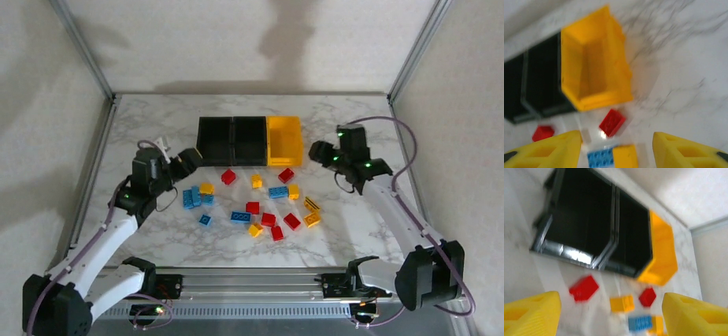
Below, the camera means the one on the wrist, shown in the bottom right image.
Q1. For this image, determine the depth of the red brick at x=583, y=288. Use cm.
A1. 26.4 cm, roughly.

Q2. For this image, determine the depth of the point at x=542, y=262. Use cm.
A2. 25.7 cm, roughly.

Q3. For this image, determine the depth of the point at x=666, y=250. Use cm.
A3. 46.2 cm, roughly.

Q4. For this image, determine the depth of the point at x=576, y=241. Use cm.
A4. 31.1 cm, roughly.

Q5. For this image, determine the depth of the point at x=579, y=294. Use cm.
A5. 26.2 cm, roughly.

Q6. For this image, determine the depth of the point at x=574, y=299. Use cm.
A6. 27.7 cm, roughly.

